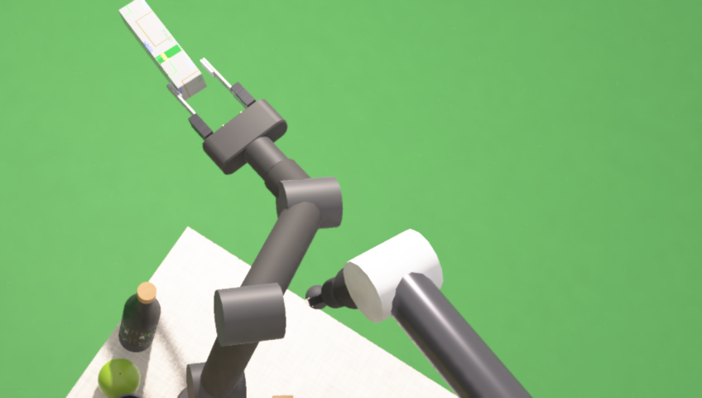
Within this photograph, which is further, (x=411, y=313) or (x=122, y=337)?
(x=122, y=337)

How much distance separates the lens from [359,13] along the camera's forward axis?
11.563 ft

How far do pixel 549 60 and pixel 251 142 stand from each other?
6.653ft

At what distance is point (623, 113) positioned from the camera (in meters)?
3.605

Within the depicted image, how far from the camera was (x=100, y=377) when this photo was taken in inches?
77.07

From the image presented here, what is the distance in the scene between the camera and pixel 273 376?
2077 millimetres

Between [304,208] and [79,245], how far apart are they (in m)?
1.500

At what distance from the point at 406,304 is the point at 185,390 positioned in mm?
557

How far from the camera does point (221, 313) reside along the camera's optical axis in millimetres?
1522

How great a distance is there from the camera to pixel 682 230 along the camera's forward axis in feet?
11.429

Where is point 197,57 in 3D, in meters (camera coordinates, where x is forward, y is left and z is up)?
(3.335, 0.431, 0.396)

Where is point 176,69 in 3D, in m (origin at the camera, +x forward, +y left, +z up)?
(1.847, 0.271, 0.201)

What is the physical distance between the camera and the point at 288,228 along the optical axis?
164.1 centimetres

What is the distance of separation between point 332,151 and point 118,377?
146.9cm

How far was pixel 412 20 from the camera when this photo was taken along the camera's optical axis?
11.679 feet

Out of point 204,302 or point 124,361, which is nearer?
point 124,361
